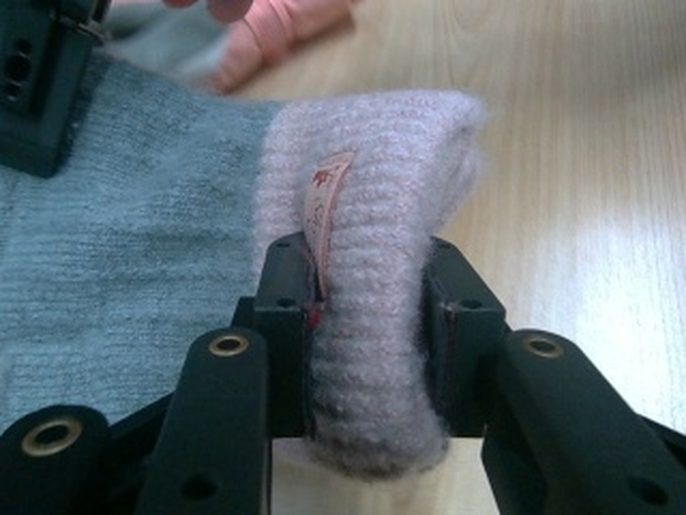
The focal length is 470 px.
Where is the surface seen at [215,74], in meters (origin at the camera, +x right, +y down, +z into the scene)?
(-0.068, -0.098, 0.244)

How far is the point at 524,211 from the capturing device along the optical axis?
0.199 metres

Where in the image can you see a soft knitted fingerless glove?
(127, 247)

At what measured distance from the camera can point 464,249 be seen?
19.5cm

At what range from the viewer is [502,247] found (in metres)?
0.193

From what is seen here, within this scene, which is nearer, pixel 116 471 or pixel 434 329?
pixel 116 471

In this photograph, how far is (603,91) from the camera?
22.1 cm

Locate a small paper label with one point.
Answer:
(324, 204)

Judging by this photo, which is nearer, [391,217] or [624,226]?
[391,217]

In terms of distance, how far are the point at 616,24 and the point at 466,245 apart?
147mm

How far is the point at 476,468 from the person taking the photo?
0.515ft

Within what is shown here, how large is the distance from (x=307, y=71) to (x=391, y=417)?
0.226 m

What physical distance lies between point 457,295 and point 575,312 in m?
0.117

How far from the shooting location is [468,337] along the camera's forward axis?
0.077 meters

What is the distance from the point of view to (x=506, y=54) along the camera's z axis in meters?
0.243

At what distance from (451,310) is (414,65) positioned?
0.680 ft

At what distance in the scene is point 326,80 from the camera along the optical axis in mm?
257

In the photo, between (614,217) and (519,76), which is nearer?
(614,217)

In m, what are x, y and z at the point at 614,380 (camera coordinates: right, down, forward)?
(0.092, 0.042, 0.163)
